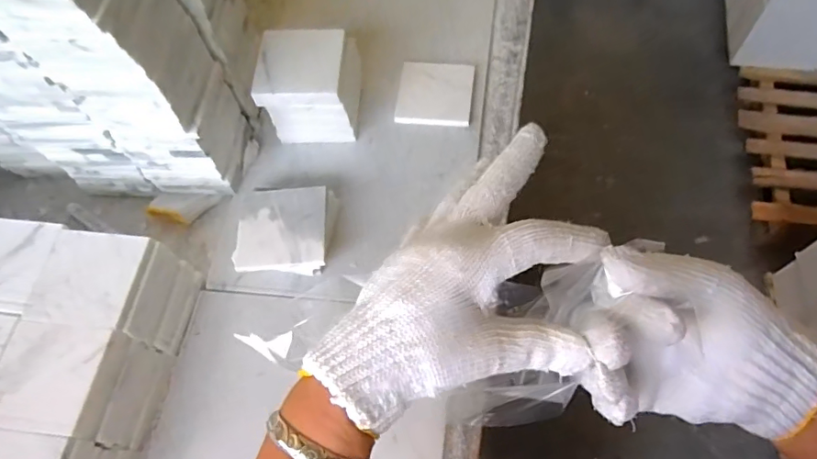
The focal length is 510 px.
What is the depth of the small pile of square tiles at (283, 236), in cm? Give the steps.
Opposite edges: (237, 230), (332, 230)
Physical size ≈ 11.2 cm
Size in the image = 332 − 237 = 95 px
Distance from the camera = focal length × physical size / size in the image = 510 × 11.2 / 95 = 60.1 cm
